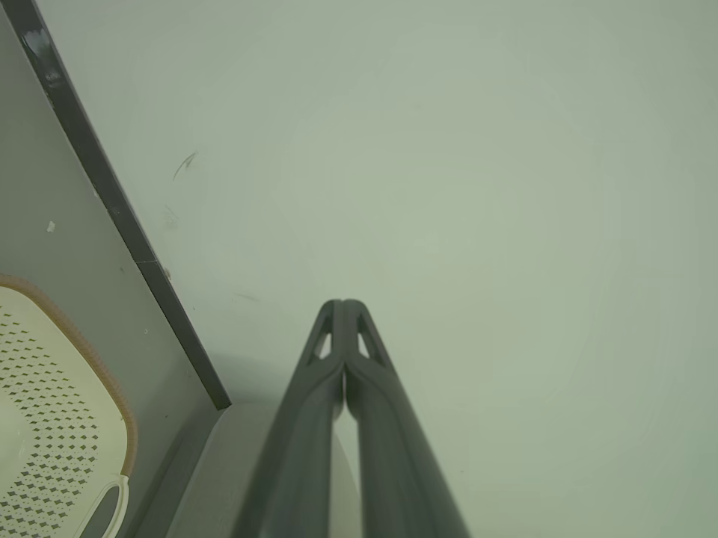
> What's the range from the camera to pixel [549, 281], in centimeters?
58.8
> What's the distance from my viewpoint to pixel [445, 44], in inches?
16.8
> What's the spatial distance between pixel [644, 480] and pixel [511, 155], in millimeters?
870
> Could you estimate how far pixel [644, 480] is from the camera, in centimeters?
83.8
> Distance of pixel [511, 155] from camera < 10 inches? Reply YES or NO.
NO
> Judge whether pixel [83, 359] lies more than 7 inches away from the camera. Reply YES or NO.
YES
